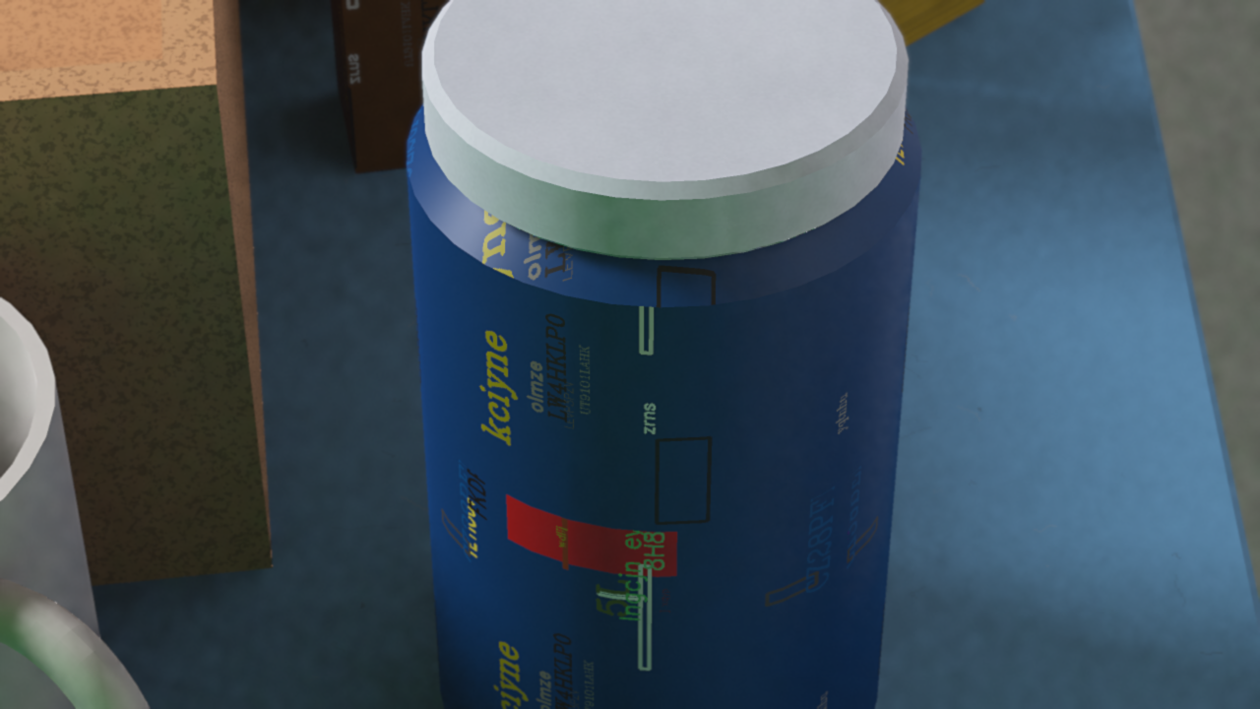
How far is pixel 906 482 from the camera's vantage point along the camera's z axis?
585mm

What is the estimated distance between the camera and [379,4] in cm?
64.1

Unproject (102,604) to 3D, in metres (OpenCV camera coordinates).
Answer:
(-0.107, 0.051, 0.557)

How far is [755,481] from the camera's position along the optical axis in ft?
1.472

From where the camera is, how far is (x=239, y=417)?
21.18 inches

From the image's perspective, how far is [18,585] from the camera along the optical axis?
444 mm

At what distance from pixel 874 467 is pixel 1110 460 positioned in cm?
13.5

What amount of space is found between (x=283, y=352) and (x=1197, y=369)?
0.676 feet

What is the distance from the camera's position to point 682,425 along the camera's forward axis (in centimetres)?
43.8

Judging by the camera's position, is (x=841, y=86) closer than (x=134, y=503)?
Yes

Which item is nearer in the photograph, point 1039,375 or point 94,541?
point 94,541

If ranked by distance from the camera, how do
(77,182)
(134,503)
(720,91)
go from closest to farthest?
(720,91), (77,182), (134,503)

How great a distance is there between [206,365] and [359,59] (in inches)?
5.61

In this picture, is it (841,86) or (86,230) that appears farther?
(86,230)

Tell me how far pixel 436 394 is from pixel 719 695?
0.073 m

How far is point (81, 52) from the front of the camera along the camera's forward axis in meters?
0.708

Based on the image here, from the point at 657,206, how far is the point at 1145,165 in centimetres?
28.9

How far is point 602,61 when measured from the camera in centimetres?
43.9

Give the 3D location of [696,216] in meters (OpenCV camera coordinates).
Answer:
(0.010, -0.021, 0.415)

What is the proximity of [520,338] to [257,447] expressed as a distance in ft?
0.409

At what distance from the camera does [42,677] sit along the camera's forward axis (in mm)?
470

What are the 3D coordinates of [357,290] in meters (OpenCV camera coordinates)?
(-0.063, -0.015, 0.636)

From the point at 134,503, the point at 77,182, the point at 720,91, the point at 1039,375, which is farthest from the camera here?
the point at 1039,375
